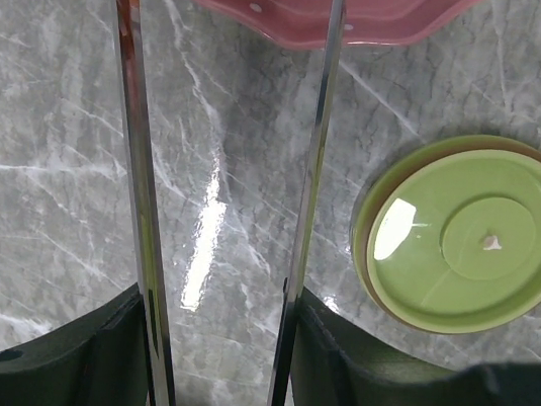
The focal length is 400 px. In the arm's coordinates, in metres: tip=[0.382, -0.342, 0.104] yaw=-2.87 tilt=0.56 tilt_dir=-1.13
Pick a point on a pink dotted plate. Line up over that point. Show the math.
Pink dotted plate: pixel (292, 18)
Where the gripper would land: (245, 219)
Offset right in the image ≈ 0.022 m
Offset up in the image ≈ 0.102 m
Image right, in the arm's axes = (cos(yaw), sin(yaw)) = (cos(-2.87), sin(-2.87)) = (-0.963, -0.268)
Image up, in the arm's axes = (-sin(yaw), cos(yaw)) = (0.268, -0.963)
Move = offset right × image right + offset up × image up = 0.022 × (-0.963, -0.268) + 0.102 × (0.268, -0.963) = (0.006, -0.104) m
Goal = tip + move = (0.382, -0.342) + (0.006, -0.104) = (0.388, -0.446) m
Distance to move = √(0.006² + (-0.104)²) = 0.104 m
Already lined up (within 0.02 m)? 0.104 ≥ 0.02, so no
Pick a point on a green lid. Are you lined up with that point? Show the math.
Green lid: pixel (465, 255)
Where the gripper would land: (245, 219)
Offset right in the image ≈ 0.121 m
Offset up in the image ≈ -0.012 m
Image right, in the arm's axes = (cos(yaw), sin(yaw)) = (cos(-2.87), sin(-2.87)) = (-0.963, -0.268)
Image up, in the arm's axes = (-sin(yaw), cos(yaw)) = (0.268, -0.963)
Move = offset right × image right + offset up × image up = 0.121 × (-0.963, -0.268) + (-0.012) × (0.268, -0.963) = (-0.120, -0.021) m
Goal = tip + move = (0.382, -0.342) + (-0.120, -0.021) = (0.262, -0.363) m
Distance to move = √((-0.120)² + (-0.021)²) = 0.122 m
Lined up (within 0.02 m)? 0.122 ≥ 0.02, so no
